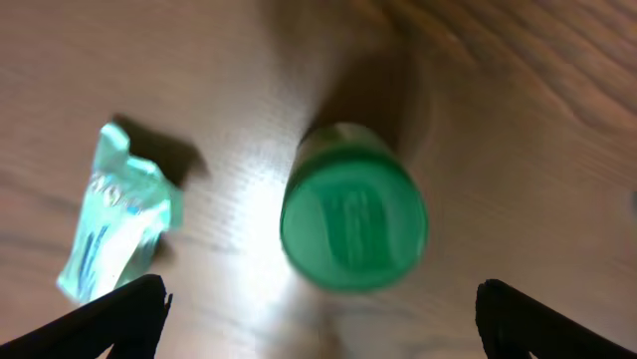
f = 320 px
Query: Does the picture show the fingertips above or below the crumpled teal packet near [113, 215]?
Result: Below.
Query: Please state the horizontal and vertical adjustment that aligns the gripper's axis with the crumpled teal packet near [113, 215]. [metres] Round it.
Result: Left 0.12 m and down 0.03 m.
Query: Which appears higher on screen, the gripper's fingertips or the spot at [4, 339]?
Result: The gripper's fingertips.
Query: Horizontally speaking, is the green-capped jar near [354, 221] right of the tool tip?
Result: Yes.
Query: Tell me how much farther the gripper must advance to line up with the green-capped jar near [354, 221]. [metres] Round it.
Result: Roughly 0.05 m.
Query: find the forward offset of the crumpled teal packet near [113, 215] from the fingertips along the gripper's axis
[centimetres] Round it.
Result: Roughly 9 cm.
